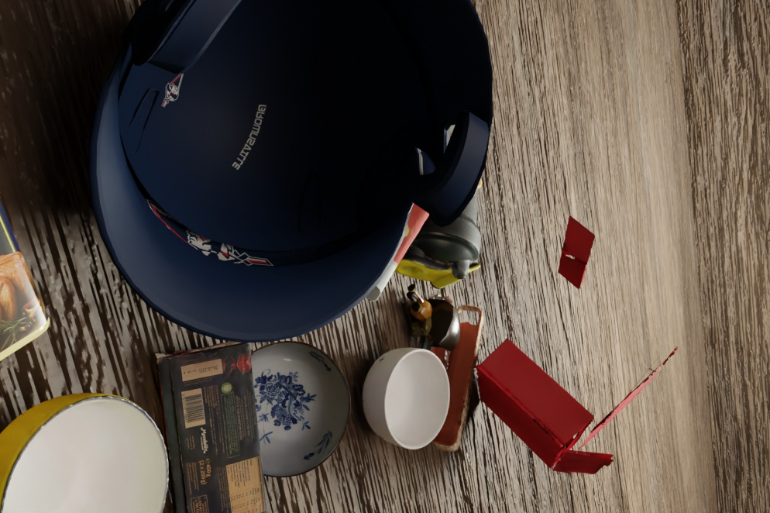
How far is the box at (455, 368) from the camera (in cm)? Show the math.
Endpoints: (464, 305), (441, 449)
True size ≈ 17.9 cm
Size in pixels = sqrt((464 - 441)^2 + (449 - 305)^2) = 146 px
Focal length ≈ 710 px
Distance = focal length * true size / size in pixels = 710 * 17.9 / 146 = 87.0 cm
